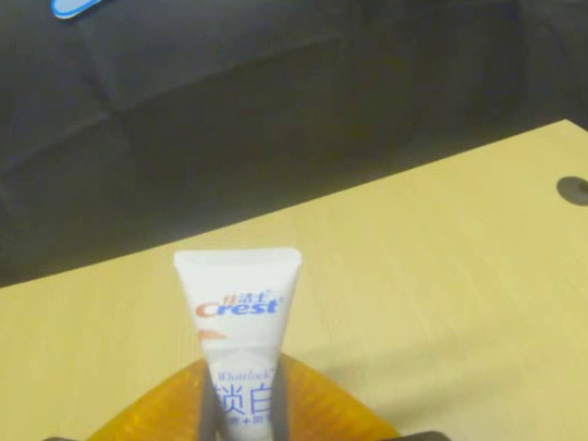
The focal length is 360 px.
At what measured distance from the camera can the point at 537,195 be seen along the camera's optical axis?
339 millimetres

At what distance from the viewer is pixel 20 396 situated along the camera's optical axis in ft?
0.864

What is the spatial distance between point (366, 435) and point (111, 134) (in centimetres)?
50.7

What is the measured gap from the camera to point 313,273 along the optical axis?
359 millimetres

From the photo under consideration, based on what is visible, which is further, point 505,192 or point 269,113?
point 269,113

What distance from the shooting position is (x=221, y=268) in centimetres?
11.4

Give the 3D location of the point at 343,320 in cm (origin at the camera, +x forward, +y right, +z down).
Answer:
(30.3, 4.7, 10.2)

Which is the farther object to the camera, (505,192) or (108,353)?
(505,192)

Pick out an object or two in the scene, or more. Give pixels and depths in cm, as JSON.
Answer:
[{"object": "toothpaste", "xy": [239, 307], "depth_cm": 11.6}]

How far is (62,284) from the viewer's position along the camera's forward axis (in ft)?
1.404

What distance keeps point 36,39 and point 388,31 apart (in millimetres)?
493

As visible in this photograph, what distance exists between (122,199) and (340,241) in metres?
0.351

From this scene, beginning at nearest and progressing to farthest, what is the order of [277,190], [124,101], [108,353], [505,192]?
[108,353]
[505,192]
[124,101]
[277,190]

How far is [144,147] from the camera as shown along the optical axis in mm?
461

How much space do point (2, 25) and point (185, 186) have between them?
1.411 feet

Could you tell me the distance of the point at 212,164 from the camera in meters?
0.486

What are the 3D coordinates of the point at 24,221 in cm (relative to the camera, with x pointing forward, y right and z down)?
(50.2, -48.9, 0.5)

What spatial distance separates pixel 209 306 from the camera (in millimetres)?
114
